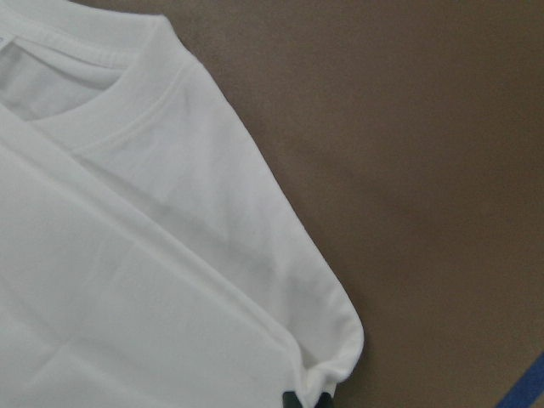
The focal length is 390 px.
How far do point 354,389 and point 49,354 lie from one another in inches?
5.68

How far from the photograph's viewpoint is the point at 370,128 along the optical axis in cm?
17.8

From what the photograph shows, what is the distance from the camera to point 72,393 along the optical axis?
18.5 centimetres

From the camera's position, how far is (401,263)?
6.80 inches

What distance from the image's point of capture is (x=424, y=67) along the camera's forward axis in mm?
177

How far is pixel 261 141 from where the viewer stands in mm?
183

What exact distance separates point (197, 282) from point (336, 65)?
119mm

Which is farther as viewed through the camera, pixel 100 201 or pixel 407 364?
pixel 100 201

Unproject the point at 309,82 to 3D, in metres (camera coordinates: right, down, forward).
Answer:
(0.017, -0.056, 0.182)

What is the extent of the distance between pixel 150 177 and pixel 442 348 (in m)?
0.152

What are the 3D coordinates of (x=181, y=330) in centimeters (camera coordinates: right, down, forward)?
(-4.2, 5.9, 18.1)

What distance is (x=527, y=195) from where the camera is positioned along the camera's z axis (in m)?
0.168

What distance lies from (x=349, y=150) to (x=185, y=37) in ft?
0.315

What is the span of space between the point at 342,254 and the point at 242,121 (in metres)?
0.077

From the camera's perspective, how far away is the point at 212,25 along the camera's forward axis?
0.189 meters

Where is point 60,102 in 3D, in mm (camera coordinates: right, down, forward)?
(-106, -50, 196)

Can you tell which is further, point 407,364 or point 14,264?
point 14,264

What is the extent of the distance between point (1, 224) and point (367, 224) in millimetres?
179

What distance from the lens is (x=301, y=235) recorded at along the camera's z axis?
0.572ft

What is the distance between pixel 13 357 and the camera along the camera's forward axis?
0.623ft
